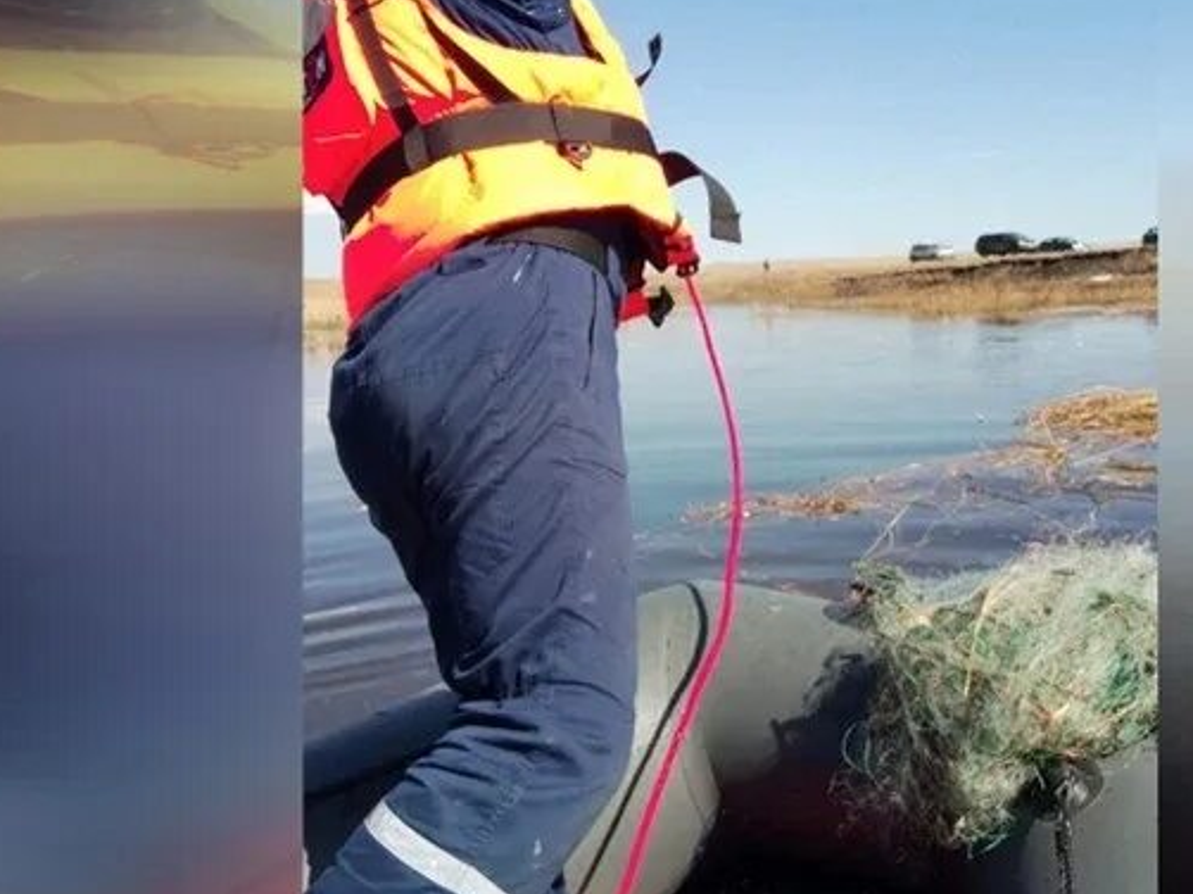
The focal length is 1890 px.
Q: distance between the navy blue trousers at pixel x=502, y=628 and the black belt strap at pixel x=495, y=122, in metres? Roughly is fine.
about 0.6 meters
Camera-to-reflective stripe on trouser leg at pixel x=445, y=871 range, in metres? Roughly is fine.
about 1.9 meters
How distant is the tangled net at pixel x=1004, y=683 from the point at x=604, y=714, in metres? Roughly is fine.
about 0.5 meters
